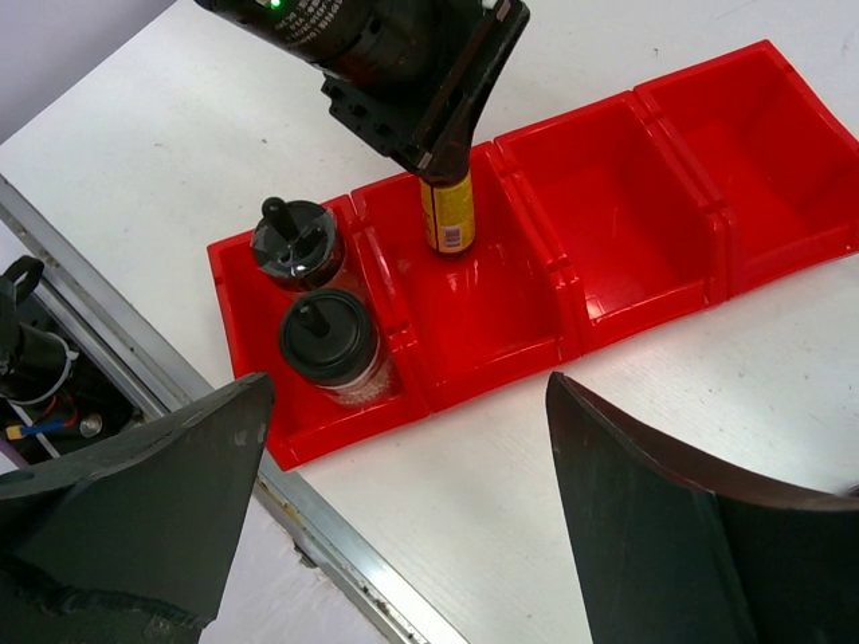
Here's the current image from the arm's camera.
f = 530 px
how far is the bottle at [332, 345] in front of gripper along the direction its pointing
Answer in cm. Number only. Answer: 12.1
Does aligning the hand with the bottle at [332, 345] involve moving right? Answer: no
